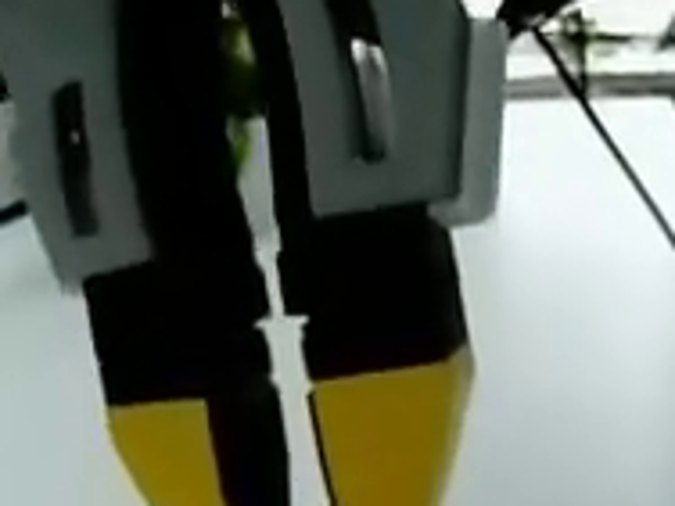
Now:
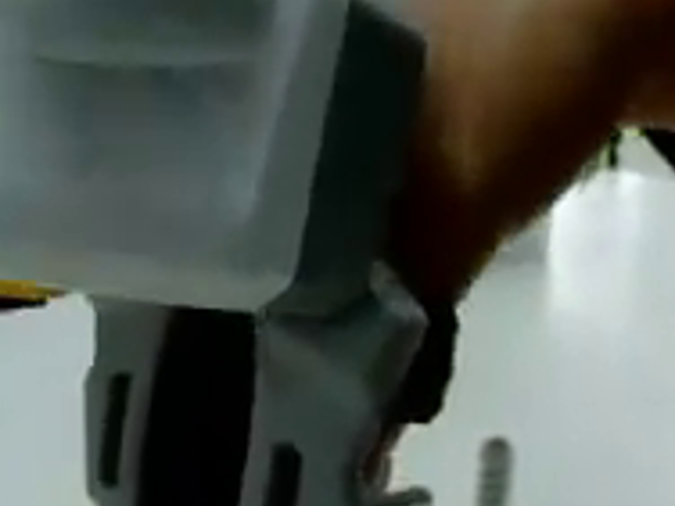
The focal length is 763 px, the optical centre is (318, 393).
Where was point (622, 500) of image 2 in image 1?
hidden
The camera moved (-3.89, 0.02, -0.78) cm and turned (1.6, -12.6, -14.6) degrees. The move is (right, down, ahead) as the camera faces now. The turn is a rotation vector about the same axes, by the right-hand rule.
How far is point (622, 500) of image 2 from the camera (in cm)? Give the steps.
In image 1: hidden, so can't triangulate
Depth by eye ≈ 35.8 cm
